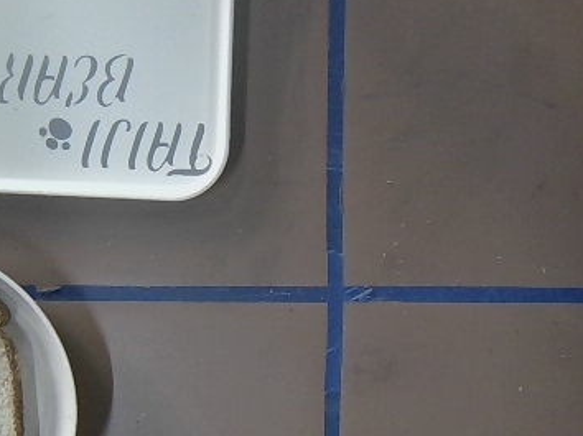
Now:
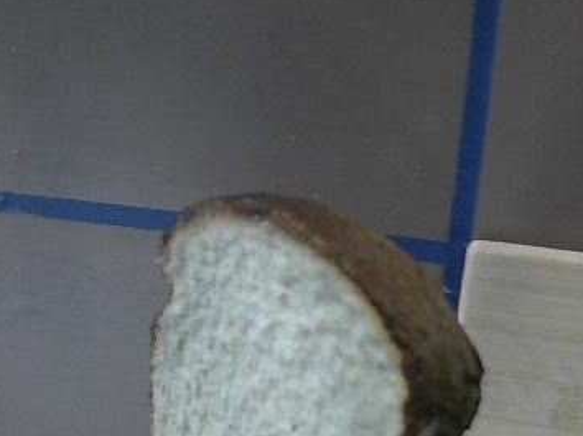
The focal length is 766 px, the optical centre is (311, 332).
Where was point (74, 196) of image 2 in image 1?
[430, 284]
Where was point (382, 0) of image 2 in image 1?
out of view
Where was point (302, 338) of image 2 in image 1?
out of view
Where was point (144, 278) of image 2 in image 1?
[485, 341]
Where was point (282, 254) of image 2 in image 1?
out of view
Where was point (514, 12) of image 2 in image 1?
out of view
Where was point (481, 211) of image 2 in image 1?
out of view
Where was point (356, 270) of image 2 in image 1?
out of view
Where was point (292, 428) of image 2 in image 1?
out of view
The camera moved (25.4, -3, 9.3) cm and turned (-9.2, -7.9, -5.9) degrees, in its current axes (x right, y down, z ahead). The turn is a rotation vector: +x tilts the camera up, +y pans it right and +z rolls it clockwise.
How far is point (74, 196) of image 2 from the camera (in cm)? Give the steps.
In image 1: (430, 284)
Lens distortion: small
Without the rotation = (430, 284) rotated by (9.2, 7.9, 5.9) degrees = (556, 174)
Disparity in x = 556 − 74 = 482 px
Pixels from centre = 556 − 311 = 245 px
Depth = (focal length × move right − pixels from centre × move ahead) / disparity = (766 × 25.4 − 245 × 9.3) / 482 = (19456.4 − 2278.5) / 482 = 17177.9 / 482 = 35.6 cm
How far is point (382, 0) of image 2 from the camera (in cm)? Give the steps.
In image 1: out of view, so can't triangulate
Depth by eye ≈ 30.6 cm
